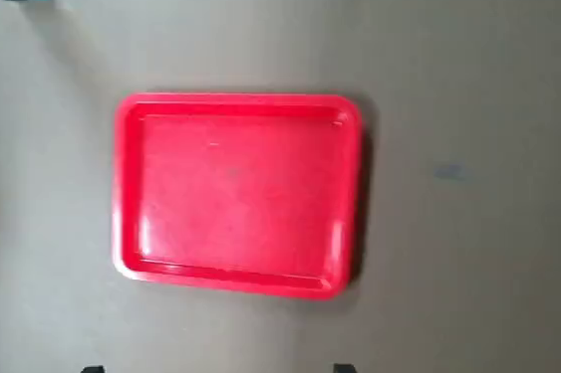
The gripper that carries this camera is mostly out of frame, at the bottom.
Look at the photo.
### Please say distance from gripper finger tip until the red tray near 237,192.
About 406 mm.

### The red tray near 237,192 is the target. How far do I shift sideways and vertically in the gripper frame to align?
1 mm to the left, then 67 mm up.

